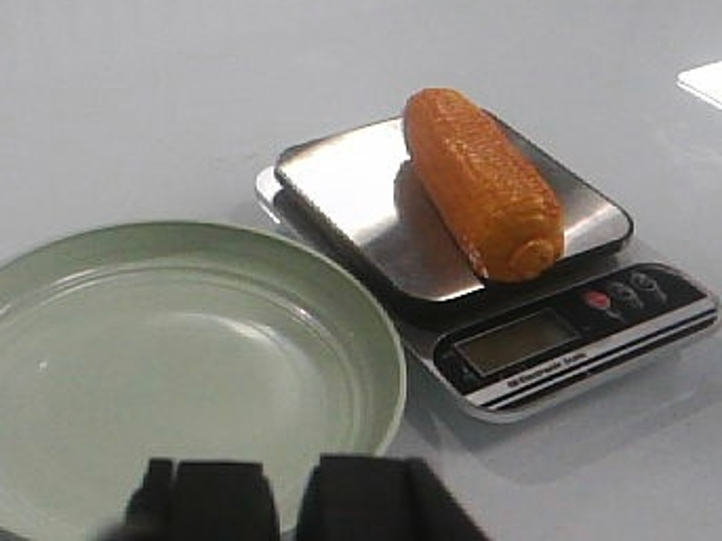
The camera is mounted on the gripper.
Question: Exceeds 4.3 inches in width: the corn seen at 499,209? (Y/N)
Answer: N

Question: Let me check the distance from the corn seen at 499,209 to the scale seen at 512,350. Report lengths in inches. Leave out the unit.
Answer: 2.4

